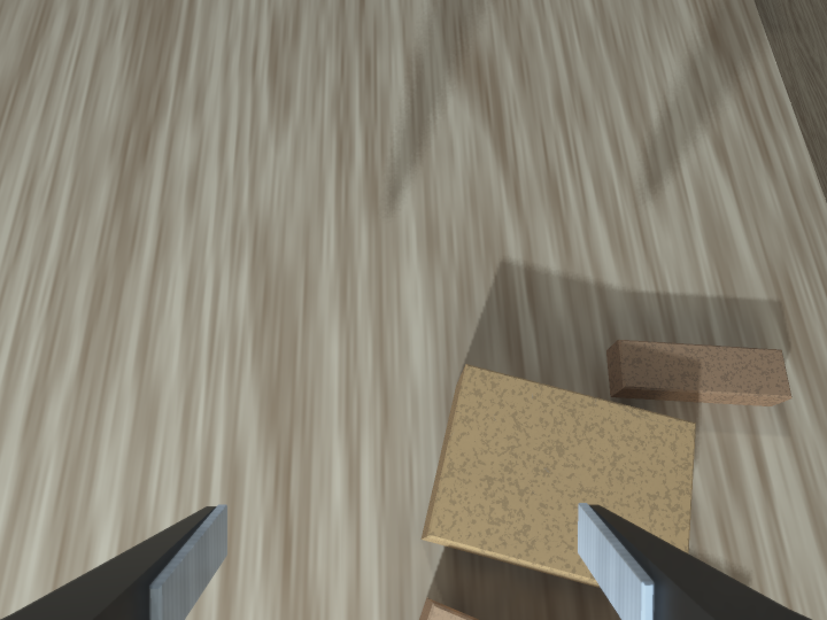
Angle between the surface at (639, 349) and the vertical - 90 deg
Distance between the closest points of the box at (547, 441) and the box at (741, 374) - 0.5in
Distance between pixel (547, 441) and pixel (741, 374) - 3.7in
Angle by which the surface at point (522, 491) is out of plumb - 90 deg
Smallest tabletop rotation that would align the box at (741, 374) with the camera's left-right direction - 3 deg
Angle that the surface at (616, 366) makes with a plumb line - 1 deg
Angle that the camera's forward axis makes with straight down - 23 deg
